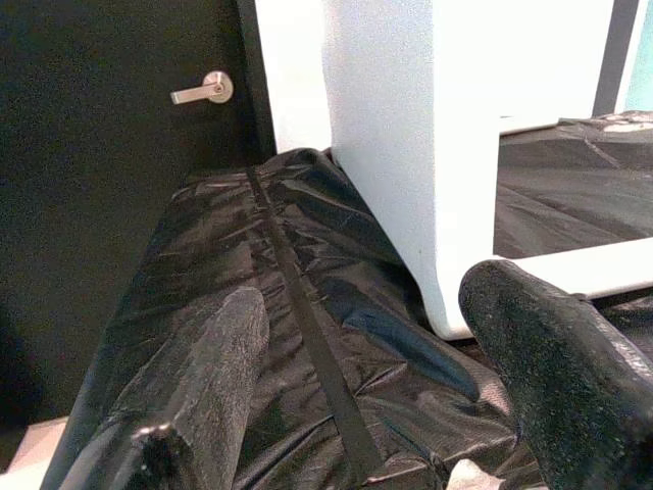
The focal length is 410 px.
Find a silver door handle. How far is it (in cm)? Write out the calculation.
Location: (216, 89)
Opposite edges: (186, 103), (230, 80)
Apparent size = √((230 - 186)² + (103 - 80)²) = 50 px
True size ≈ 10.4 cm
Distance from the camera = focal length × true size / apparent size = 410 × 10.4 / 50 = 85.3 cm
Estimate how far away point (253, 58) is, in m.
0.83
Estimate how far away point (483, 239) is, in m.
0.28
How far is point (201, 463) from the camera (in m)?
0.06
